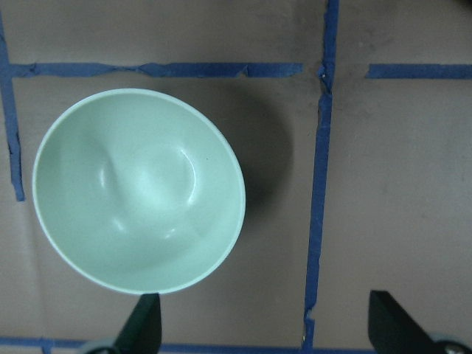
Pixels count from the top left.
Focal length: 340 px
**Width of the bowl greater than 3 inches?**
yes

